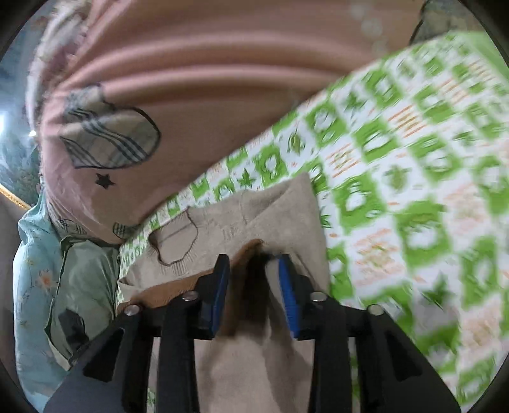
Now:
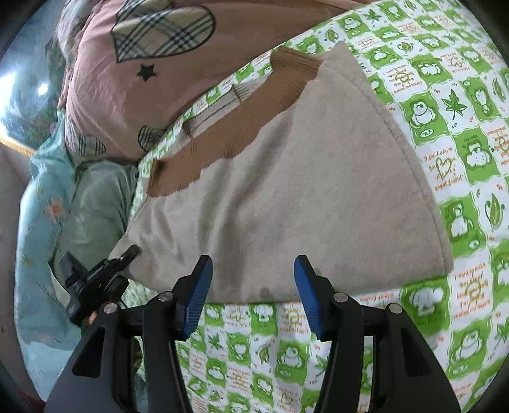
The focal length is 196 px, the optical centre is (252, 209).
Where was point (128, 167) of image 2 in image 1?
[110, 250]
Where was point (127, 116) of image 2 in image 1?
[98, 215]
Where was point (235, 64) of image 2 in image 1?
[190, 172]
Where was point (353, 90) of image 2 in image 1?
hidden
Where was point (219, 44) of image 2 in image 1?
[168, 155]
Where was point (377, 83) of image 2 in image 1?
[338, 262]
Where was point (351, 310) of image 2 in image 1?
on the gripper
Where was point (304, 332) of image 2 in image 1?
out of view
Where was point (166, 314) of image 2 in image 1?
on the gripper
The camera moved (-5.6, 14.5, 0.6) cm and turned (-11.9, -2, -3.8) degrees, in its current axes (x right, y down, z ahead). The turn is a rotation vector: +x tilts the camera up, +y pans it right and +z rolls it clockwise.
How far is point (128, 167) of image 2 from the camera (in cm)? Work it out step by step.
Match in image 1: (110, 250)
Lens distortion: too large to triangulate
Estimated depth ≈ 57.8 cm
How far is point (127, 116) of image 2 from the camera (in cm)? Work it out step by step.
Match in image 1: (98, 215)
Lens distortion: too large to triangulate
Estimated depth ≈ 38.0 cm
